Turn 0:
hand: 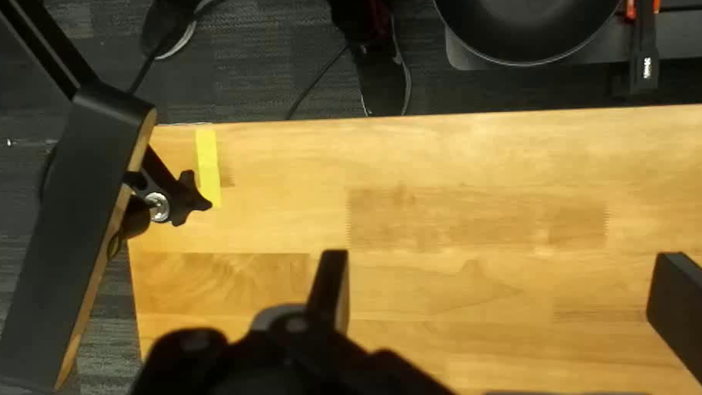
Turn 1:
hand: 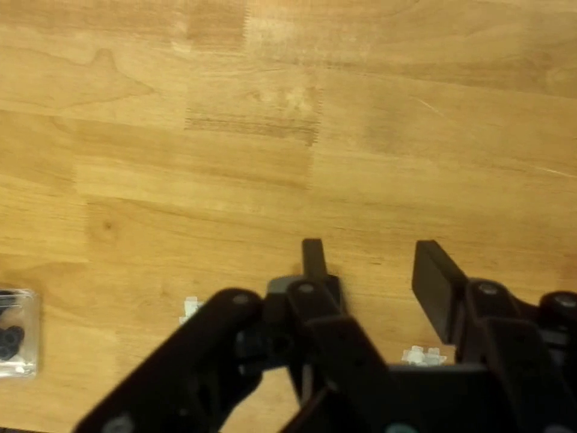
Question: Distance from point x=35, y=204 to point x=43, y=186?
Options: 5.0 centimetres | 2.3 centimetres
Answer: 2.3 centimetres

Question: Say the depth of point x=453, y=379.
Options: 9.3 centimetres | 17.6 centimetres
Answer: 9.3 centimetres

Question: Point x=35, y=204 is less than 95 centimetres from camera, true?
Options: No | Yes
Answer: Yes

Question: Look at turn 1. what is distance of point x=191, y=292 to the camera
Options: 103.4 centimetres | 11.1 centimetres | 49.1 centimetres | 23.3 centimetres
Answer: 49.1 centimetres

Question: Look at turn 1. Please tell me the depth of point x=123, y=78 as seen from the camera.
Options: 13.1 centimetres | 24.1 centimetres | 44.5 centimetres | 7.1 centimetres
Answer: 44.5 centimetres

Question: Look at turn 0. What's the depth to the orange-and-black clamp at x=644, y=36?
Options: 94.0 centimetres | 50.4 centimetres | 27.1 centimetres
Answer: 50.4 centimetres

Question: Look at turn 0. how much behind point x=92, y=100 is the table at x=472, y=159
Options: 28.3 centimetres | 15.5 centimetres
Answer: 28.3 centimetres

